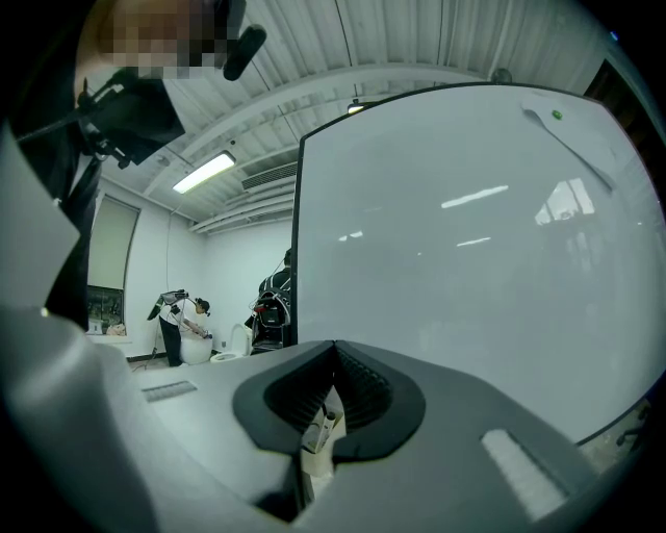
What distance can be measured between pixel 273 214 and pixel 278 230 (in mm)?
305

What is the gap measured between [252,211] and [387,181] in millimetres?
2683

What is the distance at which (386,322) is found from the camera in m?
0.243

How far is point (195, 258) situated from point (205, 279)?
528mm

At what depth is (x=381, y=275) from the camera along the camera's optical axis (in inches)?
10.22

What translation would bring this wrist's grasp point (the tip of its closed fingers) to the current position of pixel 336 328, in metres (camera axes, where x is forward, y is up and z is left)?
(0.178, -0.068, -0.010)

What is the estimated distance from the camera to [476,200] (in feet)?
0.625

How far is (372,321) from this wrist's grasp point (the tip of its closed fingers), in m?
0.170

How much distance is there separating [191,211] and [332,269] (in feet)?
12.303

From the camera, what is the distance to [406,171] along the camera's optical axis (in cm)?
25.6

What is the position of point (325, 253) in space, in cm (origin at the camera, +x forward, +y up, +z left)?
(32.0, 2.2, 2.0)

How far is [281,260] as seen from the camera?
2.634 meters

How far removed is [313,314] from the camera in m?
0.312

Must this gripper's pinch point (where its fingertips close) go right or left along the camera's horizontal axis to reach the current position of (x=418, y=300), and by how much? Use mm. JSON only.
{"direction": "right", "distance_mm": 136}

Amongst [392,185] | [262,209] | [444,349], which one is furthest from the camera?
[262,209]

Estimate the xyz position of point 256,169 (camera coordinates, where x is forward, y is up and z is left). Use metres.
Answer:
(1.818, 1.295, 1.067)

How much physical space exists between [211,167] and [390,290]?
218.0cm

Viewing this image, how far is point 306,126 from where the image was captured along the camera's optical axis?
127.2cm

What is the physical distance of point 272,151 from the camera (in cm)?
154.3

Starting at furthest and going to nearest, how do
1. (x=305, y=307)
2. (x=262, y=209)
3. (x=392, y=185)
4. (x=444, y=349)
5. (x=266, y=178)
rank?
1. (x=262, y=209)
2. (x=266, y=178)
3. (x=305, y=307)
4. (x=392, y=185)
5. (x=444, y=349)

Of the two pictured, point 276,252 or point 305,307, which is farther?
point 276,252

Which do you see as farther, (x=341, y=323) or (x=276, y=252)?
(x=276, y=252)

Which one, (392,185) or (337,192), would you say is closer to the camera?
(392,185)

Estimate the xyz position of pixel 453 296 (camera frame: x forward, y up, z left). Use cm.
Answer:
(19.8, -4.7, -17.4)

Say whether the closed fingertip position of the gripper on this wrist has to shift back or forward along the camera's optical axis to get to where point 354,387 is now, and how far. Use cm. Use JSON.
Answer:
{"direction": "back", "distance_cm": 3.1}

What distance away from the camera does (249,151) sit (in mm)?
1507

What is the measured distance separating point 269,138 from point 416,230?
194.4cm
